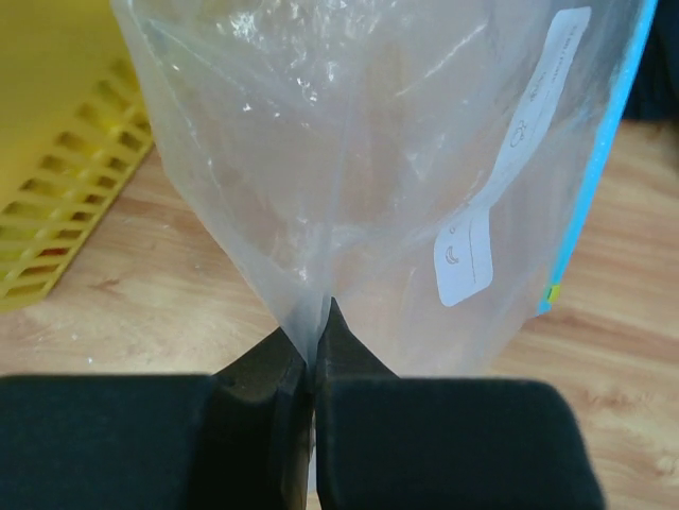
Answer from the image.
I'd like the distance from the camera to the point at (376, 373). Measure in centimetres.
From the viewpoint of this photo, the point at (376, 373) is 8.1 centimetres away.

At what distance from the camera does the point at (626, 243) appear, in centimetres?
From the viewpoint of this photo, the point at (626, 243) is 33.4 centimetres away.

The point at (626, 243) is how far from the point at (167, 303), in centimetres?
Straight-line distance, the point at (167, 303) to the point at (626, 243): 37.0 centimetres.

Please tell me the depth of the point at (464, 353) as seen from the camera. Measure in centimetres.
Measured from the camera, the point at (464, 353) is 32.0 centimetres away.

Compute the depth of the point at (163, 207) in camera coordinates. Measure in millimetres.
Measured from the camera, the point at (163, 207) is 320 millimetres away.

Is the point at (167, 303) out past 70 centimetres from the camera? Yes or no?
No

